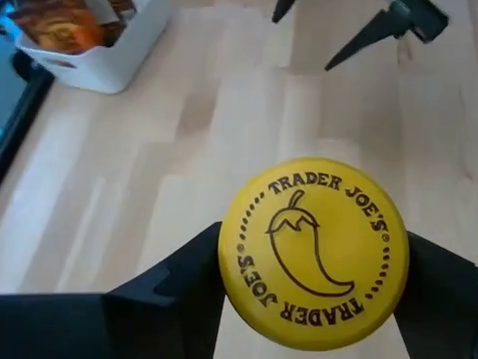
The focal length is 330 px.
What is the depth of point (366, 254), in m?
0.076
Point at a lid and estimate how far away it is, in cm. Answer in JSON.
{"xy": [313, 245], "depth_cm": 7.8}
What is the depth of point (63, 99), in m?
0.498
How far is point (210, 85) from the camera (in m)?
0.457
